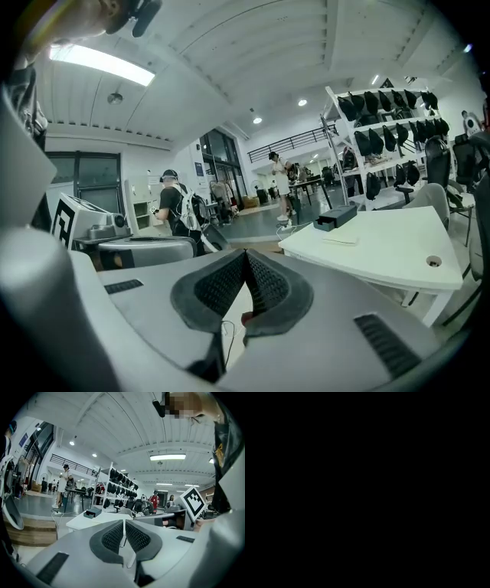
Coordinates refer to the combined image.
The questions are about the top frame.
### How far is the spot at <175, 122> from me, looking through this camera?
A) 6.4 ft
B) 13.3 ft
A)

### The box located at <335, 217> or the case located at <338, 239>: which one is farther away from the camera?
A) the box
B) the case
A)

### Which one is closer to the lens, the spot at <182, 163> or the spot at <146, 208>, in this image?
A) the spot at <146, 208>
B) the spot at <182, 163>
A)

### Which is at less depth: the spot at <309, 214> or the spot at <228, 225>?
A) the spot at <309, 214>
B) the spot at <228, 225>
A)

### please estimate depth for the spot at <276, 225>
A) 15.6 ft
B) 10.9 ft
C) 22.4 ft
D) 7.7 ft
D)

### How far is the spot at <293, 222> from where the picture was taken?
A) 4.2 ft
B) 1.4 ft
C) 2.4 ft
D) 7.1 ft
D)

